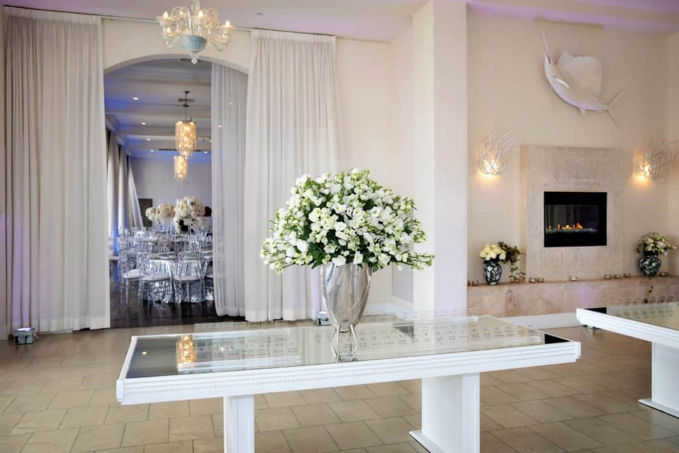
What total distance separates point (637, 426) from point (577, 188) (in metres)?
3.97

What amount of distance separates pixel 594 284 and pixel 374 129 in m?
3.48

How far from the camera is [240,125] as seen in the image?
7.84 metres

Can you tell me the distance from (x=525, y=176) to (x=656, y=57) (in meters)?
2.77

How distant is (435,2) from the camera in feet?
20.6

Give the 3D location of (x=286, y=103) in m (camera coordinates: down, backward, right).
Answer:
(-1.61, -7.40, -0.69)

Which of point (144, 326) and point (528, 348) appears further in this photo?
point (144, 326)

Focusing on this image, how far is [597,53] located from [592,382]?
4635 millimetres

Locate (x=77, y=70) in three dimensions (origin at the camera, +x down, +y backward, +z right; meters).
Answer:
(-1.85, -6.70, -3.10)

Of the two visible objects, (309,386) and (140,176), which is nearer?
(309,386)

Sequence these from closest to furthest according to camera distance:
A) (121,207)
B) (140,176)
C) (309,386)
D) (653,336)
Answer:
(309,386)
(653,336)
(121,207)
(140,176)

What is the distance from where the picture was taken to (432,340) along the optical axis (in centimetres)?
287

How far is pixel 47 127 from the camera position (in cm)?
659

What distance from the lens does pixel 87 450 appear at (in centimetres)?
345

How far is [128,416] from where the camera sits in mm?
4051

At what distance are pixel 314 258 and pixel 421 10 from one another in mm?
4712

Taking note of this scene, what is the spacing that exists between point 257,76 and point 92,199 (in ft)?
8.34

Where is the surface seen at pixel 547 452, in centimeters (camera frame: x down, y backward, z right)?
(136, -342, 126)

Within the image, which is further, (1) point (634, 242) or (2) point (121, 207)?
(2) point (121, 207)

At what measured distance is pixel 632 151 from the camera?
7621 mm

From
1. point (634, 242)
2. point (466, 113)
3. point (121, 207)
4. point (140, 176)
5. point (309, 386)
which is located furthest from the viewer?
point (140, 176)

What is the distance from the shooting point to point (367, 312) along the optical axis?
303 inches

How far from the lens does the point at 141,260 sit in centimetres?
903
